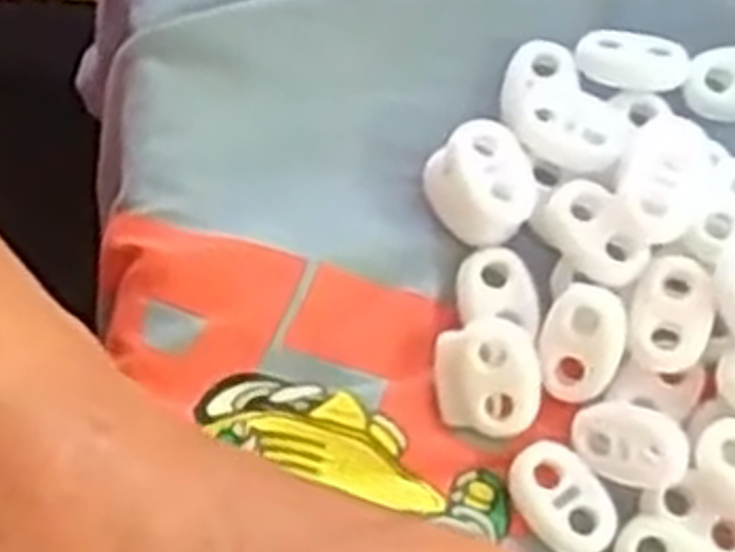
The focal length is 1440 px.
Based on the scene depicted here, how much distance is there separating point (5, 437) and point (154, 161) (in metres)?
0.087

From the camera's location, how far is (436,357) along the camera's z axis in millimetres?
277

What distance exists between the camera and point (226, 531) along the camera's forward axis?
213 millimetres

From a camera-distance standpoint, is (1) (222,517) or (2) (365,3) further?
(2) (365,3)

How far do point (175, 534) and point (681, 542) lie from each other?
103 millimetres

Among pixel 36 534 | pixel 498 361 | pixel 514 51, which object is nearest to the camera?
pixel 36 534

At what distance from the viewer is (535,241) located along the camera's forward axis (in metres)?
0.289

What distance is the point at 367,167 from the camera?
29.5cm

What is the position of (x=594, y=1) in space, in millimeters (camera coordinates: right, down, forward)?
(48, -58, 304)

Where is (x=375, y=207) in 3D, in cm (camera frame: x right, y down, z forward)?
(0.2, -1.4, 29.2)

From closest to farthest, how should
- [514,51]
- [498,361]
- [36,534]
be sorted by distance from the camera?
[36,534]
[498,361]
[514,51]

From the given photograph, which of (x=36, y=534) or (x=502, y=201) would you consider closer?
(x=36, y=534)

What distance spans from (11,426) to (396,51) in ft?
0.403

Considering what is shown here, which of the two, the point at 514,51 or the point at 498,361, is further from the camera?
the point at 514,51

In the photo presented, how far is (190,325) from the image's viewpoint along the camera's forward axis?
27.9 cm

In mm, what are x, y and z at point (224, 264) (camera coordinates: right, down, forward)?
(-28, -2, 281)

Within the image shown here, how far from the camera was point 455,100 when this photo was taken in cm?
30.2

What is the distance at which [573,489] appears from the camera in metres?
0.270

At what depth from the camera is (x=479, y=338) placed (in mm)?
273

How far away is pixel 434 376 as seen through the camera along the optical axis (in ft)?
0.916

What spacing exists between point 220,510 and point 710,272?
0.112m

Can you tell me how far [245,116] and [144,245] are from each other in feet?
0.112

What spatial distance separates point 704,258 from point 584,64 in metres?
0.048
